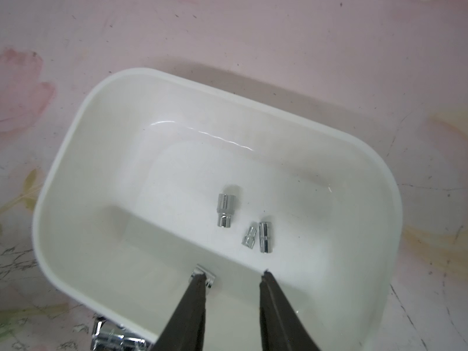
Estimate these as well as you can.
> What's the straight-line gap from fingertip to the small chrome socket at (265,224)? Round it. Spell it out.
Ten centimetres
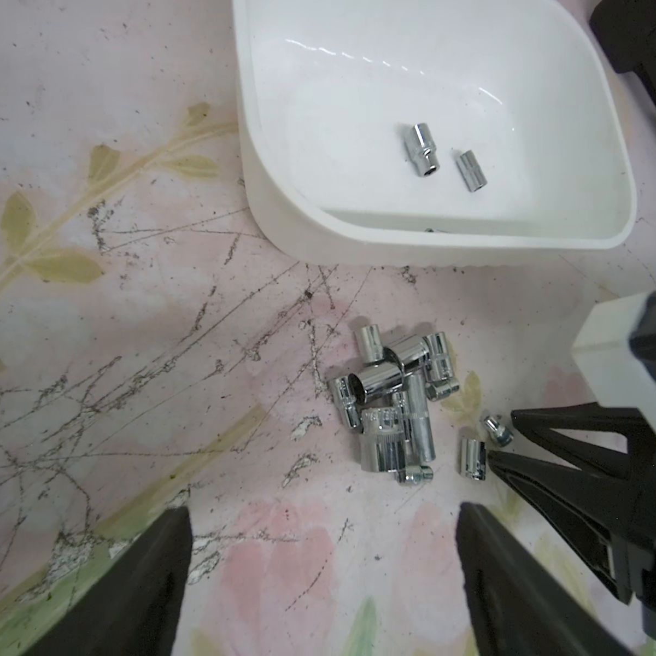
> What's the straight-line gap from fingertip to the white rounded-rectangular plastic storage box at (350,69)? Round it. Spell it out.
Twenty-five centimetres
